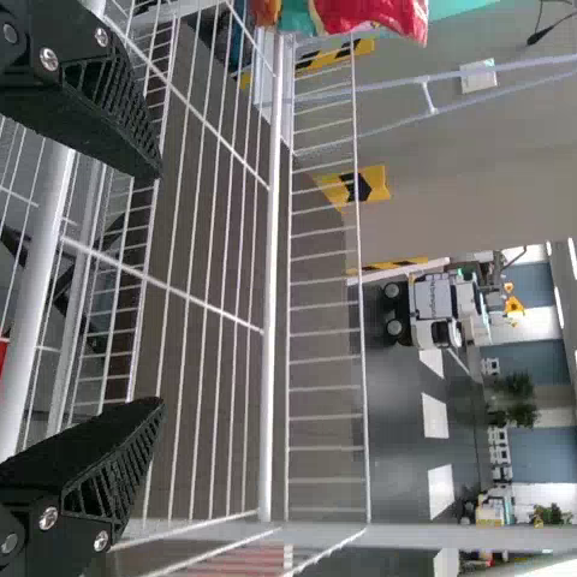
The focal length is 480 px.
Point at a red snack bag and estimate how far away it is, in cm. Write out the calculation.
Position in the image: (343, 17)
Edge pixels: (322, 22), (427, 22)
Size in the image = 427 - 322 = 105 px
Physical size: about 11.5 cm
Distance from the camera = focal length * physical size / size in the image = 480 * 11.5 / 105 = 52.6 cm
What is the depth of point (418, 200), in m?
1.771
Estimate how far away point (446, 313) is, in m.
4.345
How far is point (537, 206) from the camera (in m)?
1.833
